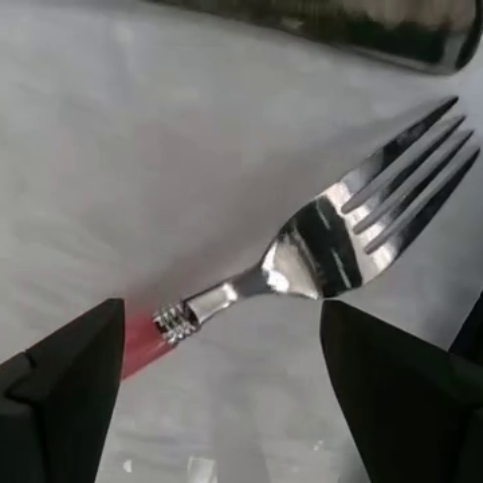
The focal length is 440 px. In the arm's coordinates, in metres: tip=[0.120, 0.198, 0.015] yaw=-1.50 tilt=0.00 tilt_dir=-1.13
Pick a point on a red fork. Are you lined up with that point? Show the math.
Red fork: pixel (287, 270)
Where the gripper would land: (223, 296)
Gap right in the image ≈ 0.017 m
Gap up in the image ≈ 0.009 m
Image right, in the arm's axes = (cos(yaw), sin(yaw)) = (cos(-1.50), sin(-1.50)) = (0.071, -0.997)
Image up, in the arm's axes = (-sin(yaw), cos(yaw)) = (0.997, 0.071)
Move = gap right * image right + gap up * image up = 0.017 * (0.071, -0.997) + 0.009 * (0.997, 0.071) = (0.010, -0.016) m
New position = tip + move = (0.120, 0.198) + (0.010, -0.016) = (0.130, 0.182) m
Length of the move = sqrt(0.010^2 + (-0.016)^2) = 0.019 m
Lined up (within 0.02 m)? 0.019 < 0.02, so yes
